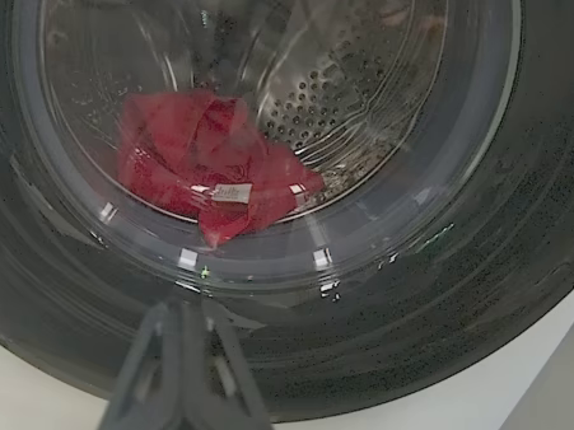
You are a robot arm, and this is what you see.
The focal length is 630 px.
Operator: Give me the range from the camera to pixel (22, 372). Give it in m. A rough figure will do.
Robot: 0.42 m
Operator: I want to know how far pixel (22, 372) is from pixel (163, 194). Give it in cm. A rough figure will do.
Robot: 17 cm
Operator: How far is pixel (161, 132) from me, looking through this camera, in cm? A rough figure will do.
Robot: 47 cm
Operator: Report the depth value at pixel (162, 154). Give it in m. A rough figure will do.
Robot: 0.47 m
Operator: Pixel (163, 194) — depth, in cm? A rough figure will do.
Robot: 48 cm
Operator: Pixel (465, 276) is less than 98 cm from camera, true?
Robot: Yes
